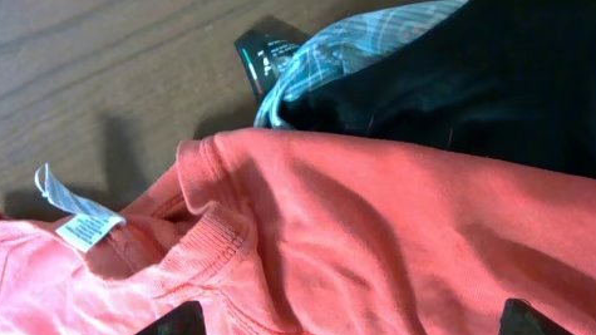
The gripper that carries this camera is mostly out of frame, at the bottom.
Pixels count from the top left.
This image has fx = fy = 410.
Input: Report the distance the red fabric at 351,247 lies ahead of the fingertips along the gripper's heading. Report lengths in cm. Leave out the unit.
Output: 5.2
